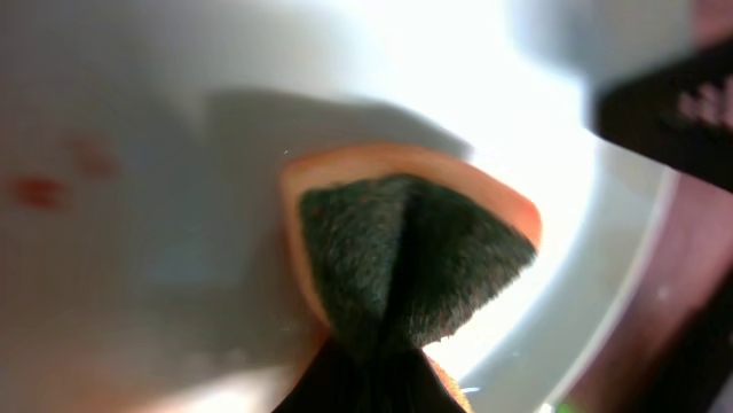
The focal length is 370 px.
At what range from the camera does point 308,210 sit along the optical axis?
0.080 metres

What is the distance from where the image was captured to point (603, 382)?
0.204 metres

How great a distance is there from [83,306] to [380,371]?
2.52 inches

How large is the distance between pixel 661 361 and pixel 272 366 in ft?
0.848

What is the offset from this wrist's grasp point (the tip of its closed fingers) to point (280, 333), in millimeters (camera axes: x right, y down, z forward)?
(-23, 0, 4)

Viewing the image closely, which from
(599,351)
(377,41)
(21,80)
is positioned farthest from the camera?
(599,351)

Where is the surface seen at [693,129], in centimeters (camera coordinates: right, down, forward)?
(8.0, -1.9, 9.1)

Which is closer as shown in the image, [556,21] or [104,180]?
[104,180]

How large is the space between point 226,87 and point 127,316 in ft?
0.175

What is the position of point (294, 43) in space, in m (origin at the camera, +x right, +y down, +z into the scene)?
(-0.017, -0.036, 0.082)

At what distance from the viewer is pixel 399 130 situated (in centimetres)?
9.9

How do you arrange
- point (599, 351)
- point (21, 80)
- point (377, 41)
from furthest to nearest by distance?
point (599, 351)
point (377, 41)
point (21, 80)

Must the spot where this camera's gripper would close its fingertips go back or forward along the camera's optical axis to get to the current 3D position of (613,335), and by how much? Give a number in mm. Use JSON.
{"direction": "forward", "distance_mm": 103}

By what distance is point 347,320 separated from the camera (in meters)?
0.072

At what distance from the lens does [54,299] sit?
0.075 meters

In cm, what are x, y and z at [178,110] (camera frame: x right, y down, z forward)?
(-4.0, -2.0, 7.7)

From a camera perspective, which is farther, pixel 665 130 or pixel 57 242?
pixel 665 130

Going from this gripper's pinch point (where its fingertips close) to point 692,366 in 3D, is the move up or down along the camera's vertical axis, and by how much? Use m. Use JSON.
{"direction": "down", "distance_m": 0.067}

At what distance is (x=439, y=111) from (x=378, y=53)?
0.023 metres

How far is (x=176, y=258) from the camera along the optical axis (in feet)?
0.268

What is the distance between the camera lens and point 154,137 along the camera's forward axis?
76 millimetres

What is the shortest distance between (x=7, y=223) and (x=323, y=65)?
7.0cm

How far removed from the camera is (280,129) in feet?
0.282

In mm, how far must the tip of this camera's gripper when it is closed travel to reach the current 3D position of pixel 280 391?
30

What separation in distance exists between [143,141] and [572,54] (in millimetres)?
111

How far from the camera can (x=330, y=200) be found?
8.0 cm

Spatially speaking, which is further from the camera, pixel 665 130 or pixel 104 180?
pixel 665 130
